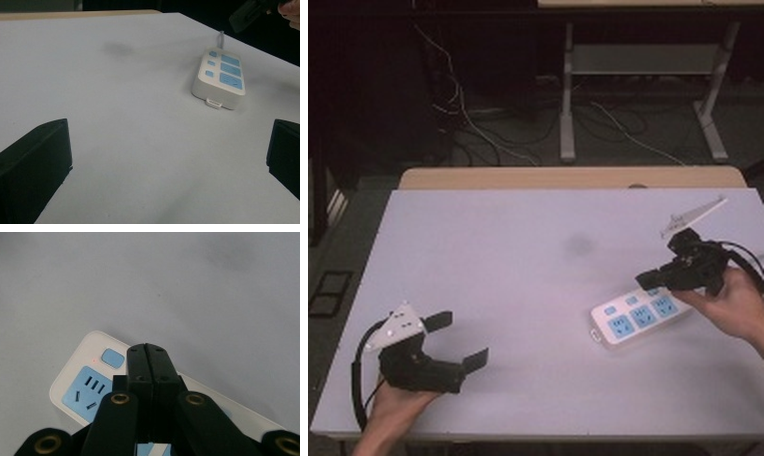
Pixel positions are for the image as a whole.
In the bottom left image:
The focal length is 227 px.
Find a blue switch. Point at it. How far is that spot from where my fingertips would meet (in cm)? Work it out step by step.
Where the fingertips would meet: at (139, 358), depth ≈ 11.2 cm
Blue switch: at (112, 358), depth ≈ 18.1 cm
Ahead = object depth - fingertip depth = 18.1 - 11.2 = 6.9 cm
Right of the fingertips ≈ -1.6 cm
Down from the fingertips ≈ 0.4 cm
Distance = sqrt(ahead^2 + right^2 + down^2) = sqrt(6.9^2 + (-1.6)^2 + 0.4^2) = 7.1 cm
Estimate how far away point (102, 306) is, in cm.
23.5
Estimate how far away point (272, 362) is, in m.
0.182
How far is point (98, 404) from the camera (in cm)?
16.9
